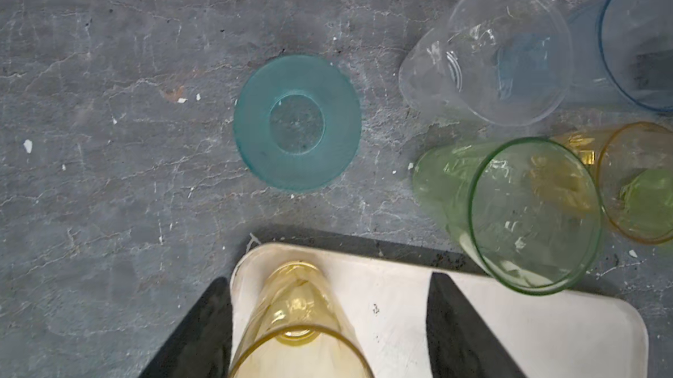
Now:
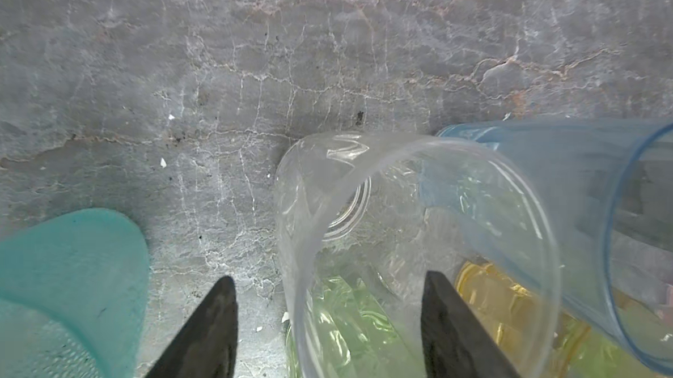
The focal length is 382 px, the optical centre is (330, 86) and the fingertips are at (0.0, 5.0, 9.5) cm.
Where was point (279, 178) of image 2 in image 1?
[400, 76]
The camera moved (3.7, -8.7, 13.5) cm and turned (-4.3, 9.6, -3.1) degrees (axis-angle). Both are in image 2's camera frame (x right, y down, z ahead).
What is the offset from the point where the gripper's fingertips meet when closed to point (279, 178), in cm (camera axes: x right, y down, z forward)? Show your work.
In image 1: (400, 76)
Lens distortion: small
Without the rotation = (400, 76) rotated by (4.3, -9.6, 3.1) degrees = (337, 50)
Parallax in y = 50 - 178 = -128 px
Pixels from centre = 50 - 86 = -36 px
Depth = (focal length × move down - pixels from centre × move ahead) / parallax = (382 × (-8.7) - (-36) × 13.5) / (-128) = (-3323.4 - (-486)) / (-128) = -2837.4 / (-128) = 22.2 cm
Right of the camera ≈ -2.9 cm
Down from the camera ≈ 5.0 cm
From the fingertips = (right, down, depth) - fingertips = (-2.9, 5.0, 22.2) - (0.0, 5.0, 9.5) = (-2.9, 0.0, 12.7) cm
If I closed now, would that point be between the fingertips? no
